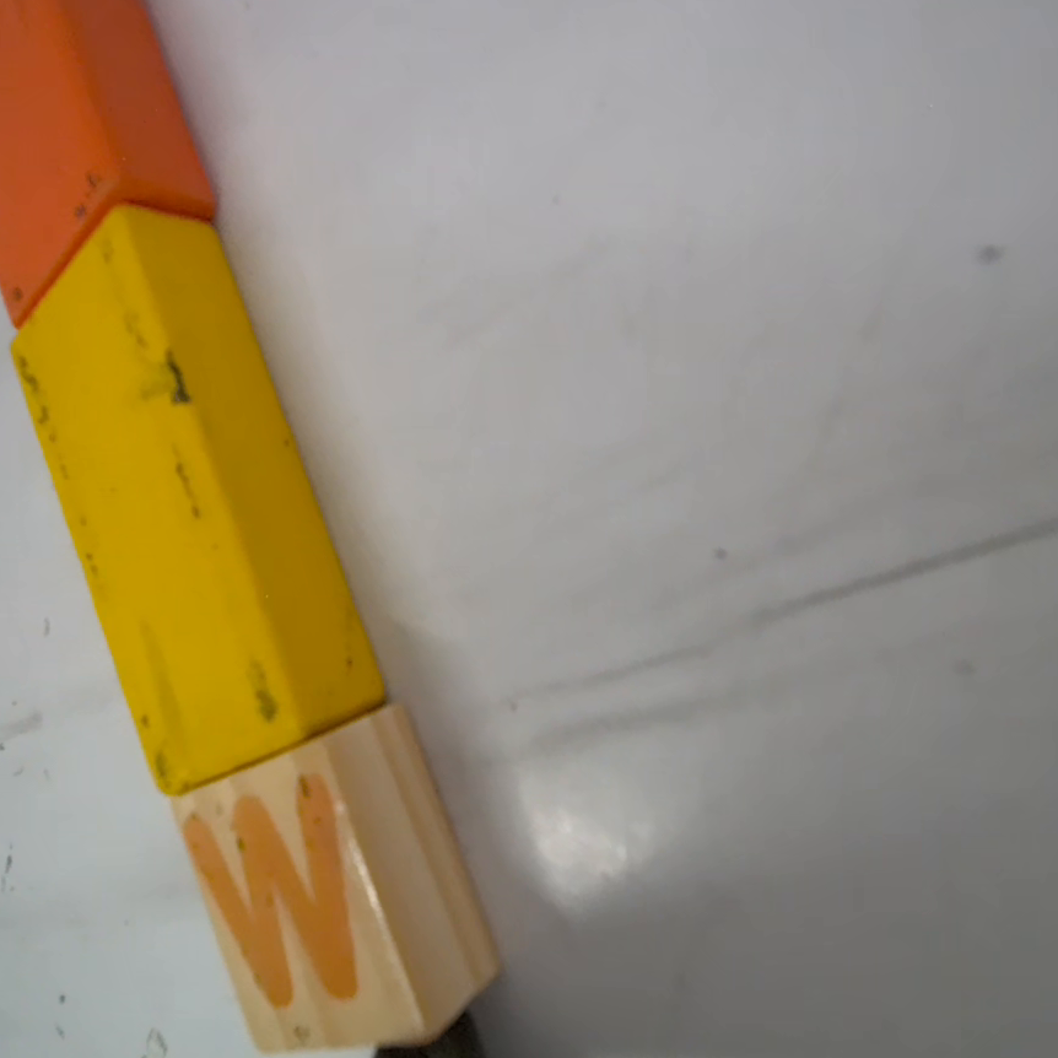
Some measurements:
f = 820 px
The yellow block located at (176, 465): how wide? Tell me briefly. The true width of the yellow block located at (176, 465) is 1.1 inches.
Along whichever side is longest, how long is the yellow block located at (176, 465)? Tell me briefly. Taking its longest dimension, the yellow block located at (176, 465) measures about 2.2 inches.
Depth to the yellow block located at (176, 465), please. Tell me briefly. In camera coordinates, the yellow block located at (176, 465) has a depth of 3.4 inches.
